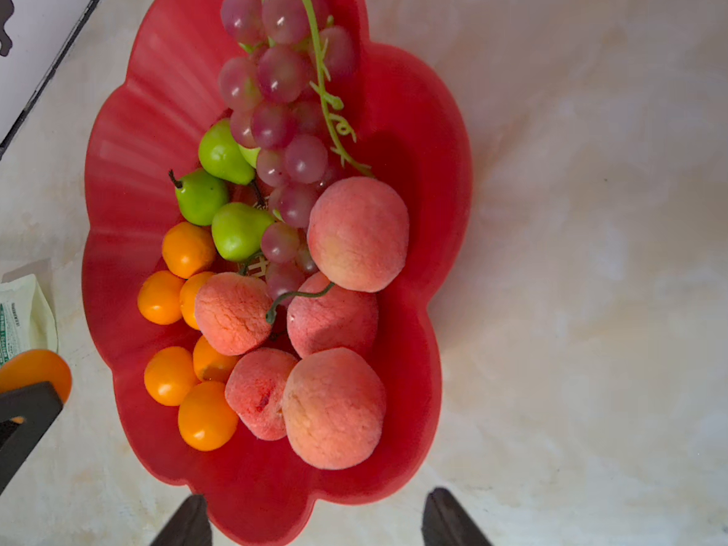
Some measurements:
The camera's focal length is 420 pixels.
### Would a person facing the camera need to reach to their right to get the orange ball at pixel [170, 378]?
yes

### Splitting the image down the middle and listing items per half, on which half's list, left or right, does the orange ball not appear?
right

